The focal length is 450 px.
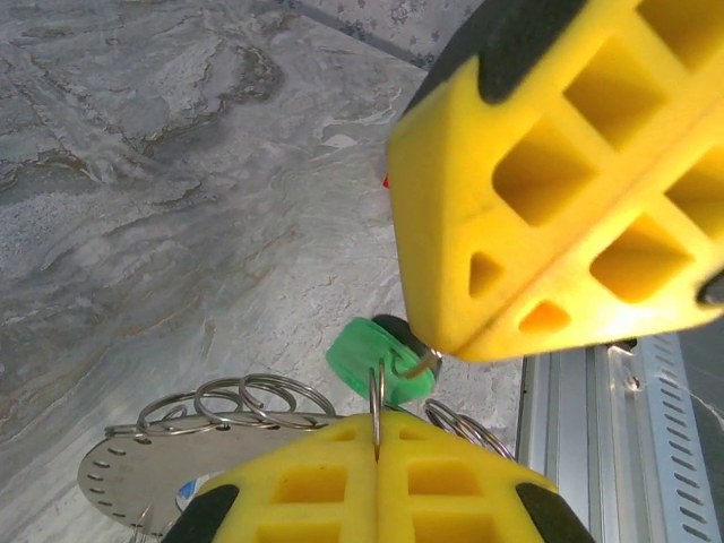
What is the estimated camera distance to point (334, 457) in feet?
0.237

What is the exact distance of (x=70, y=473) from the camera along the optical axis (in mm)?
198

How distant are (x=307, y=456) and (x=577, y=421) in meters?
0.280

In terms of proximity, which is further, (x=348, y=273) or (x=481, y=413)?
(x=348, y=273)

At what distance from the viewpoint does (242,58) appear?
1.519 feet

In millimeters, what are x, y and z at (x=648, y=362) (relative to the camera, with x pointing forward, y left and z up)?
(351, -224, -72)

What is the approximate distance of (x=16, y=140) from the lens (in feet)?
1.008

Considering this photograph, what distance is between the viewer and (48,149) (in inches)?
12.22

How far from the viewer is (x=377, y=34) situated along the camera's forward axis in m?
0.641

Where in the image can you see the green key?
(355,346)

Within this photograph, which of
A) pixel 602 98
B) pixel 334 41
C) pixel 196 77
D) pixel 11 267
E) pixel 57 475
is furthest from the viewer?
pixel 334 41

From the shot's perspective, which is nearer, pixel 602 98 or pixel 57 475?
pixel 602 98

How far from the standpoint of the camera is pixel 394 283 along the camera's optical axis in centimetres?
32.6

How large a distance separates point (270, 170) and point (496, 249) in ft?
1.088

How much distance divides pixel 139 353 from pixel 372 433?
204 mm

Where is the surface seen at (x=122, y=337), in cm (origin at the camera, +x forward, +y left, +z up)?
(24.3, 13.5, -3.6)

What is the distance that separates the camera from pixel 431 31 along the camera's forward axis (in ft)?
2.014

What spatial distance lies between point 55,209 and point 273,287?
0.147 m
